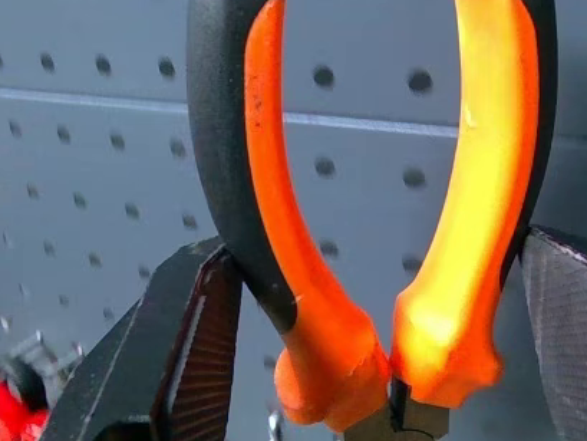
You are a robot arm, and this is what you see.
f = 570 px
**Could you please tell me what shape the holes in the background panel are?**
Round

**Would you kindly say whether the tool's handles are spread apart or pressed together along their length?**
The handles are spread apart, with a gap between them.

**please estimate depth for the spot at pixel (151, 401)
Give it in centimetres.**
6.2 centimeters

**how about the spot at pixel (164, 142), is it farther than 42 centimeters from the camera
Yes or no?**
No

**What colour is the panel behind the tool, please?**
The panel is a bluish grey.

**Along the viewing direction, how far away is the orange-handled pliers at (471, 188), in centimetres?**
8.2 centimeters

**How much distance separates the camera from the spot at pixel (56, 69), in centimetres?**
18.0 centimeters

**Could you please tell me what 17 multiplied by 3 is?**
Fifty-one

